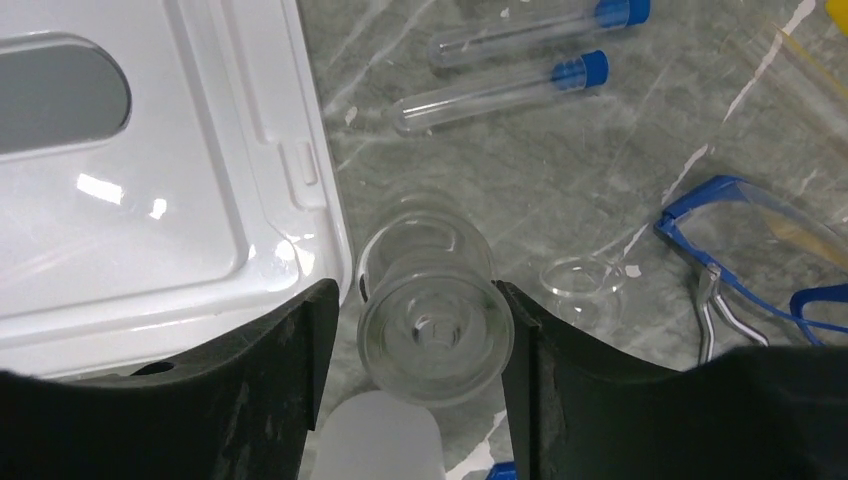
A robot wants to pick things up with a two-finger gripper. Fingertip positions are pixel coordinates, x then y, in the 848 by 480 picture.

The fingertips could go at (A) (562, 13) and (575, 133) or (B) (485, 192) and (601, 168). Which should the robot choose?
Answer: A

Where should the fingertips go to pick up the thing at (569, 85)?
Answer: [[514, 85], [637, 61]]

